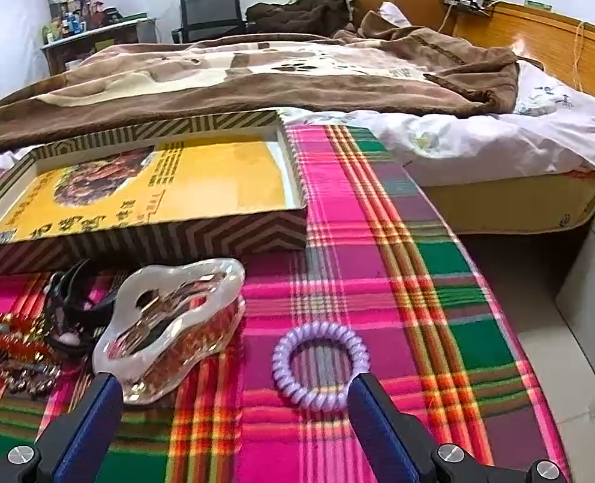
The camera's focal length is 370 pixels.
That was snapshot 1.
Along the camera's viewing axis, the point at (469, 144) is 66.6 centimetres out.
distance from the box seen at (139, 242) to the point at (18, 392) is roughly 13.0 centimetres
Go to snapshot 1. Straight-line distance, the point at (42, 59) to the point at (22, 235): 249.9 centimetres.
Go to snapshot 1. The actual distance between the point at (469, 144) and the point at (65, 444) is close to 76.6 centimetres.
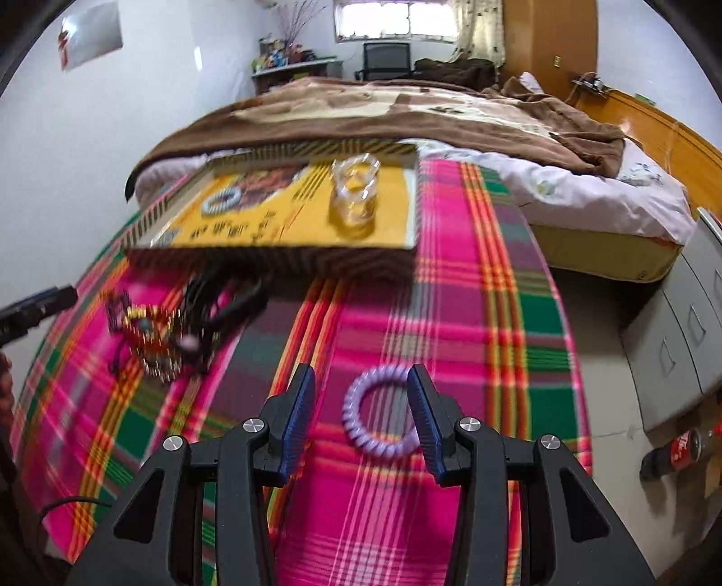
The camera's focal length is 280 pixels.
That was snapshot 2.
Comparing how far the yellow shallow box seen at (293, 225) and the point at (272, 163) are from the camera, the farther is the point at (272, 163).
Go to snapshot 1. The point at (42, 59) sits 186.5 centimetres from the camera.
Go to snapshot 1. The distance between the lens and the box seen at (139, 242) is 23.7 centimetres.
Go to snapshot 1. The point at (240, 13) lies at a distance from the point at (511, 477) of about 284.3 centimetres.
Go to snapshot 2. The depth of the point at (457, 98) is 107.0 centimetres.
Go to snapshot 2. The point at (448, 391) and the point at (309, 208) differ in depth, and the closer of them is the point at (448, 391).
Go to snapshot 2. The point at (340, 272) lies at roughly 20.4 centimetres from the camera.
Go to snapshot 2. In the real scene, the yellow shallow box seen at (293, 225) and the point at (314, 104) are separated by 82.8 centimetres, point to point.
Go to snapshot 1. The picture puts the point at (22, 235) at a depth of 27.7 centimetres.
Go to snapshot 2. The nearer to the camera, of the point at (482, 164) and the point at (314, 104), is the point at (482, 164).
